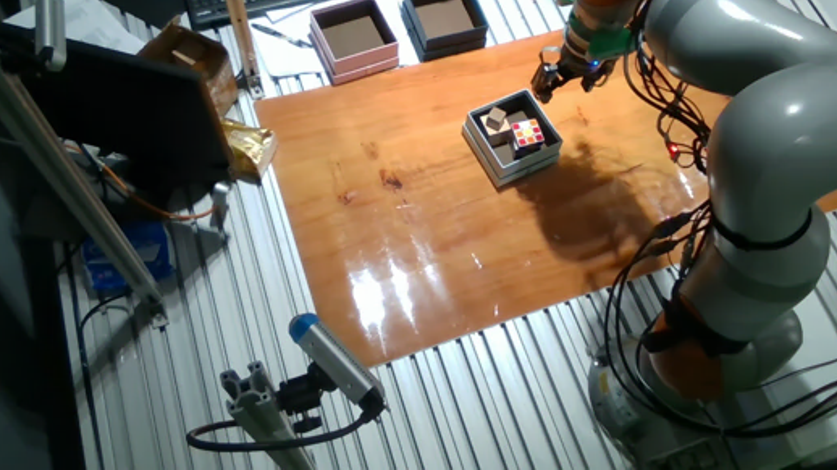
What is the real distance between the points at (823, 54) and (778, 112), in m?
0.113
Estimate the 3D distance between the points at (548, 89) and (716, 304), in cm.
51.7
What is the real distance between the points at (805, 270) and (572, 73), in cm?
54.7
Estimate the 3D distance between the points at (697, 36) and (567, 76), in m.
0.431
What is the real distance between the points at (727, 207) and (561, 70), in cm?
52.5
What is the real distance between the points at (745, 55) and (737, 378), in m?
0.413
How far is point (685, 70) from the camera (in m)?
0.855
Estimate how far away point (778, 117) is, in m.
0.699
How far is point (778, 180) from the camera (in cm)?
70.7
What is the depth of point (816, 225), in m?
0.798
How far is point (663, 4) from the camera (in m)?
0.870
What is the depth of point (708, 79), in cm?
84.8
